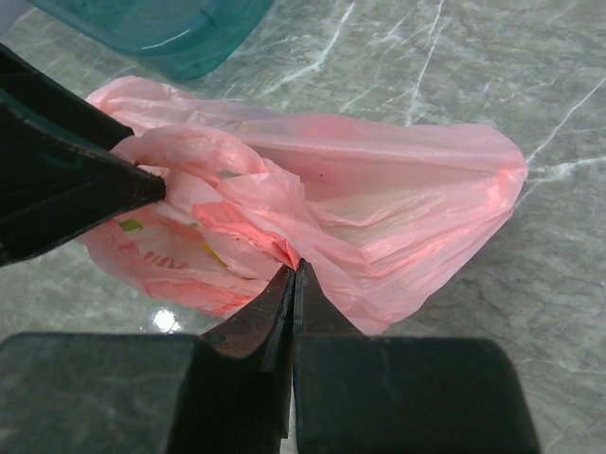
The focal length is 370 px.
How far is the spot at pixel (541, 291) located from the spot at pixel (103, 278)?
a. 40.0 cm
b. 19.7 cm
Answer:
a
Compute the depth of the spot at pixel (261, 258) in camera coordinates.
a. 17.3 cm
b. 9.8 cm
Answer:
a
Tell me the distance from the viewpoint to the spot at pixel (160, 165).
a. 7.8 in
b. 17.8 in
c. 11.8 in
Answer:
a
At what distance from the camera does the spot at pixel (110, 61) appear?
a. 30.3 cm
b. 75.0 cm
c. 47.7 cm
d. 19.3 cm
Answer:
c
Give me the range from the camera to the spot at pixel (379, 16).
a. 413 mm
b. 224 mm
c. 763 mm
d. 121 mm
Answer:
a
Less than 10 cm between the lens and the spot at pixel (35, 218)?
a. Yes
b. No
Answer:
b
